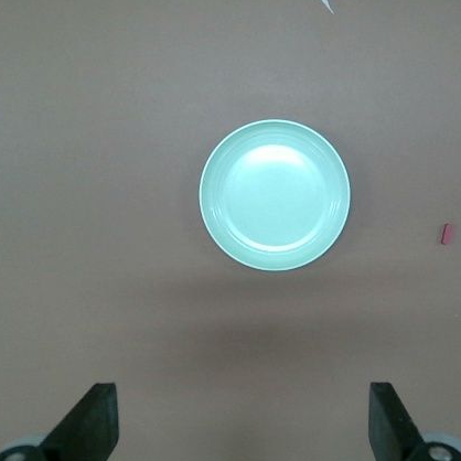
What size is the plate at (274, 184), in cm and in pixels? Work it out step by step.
True size ~ 19.7 cm
Opposite edges: (275, 120), (275, 270)
Size in the image = 270 - 120 = 150 px
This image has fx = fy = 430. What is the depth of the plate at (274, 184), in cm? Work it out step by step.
Distance = focal length * true size / size in the image = 430 * 19.7 / 150 = 56.5 cm
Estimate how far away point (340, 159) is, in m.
0.55
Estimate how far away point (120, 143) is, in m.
0.58
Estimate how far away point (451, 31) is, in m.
0.55
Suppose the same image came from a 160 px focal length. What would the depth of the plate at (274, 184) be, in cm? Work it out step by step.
Distance = focal length * true size / size in the image = 160 * 19.7 / 150 = 21.0 cm
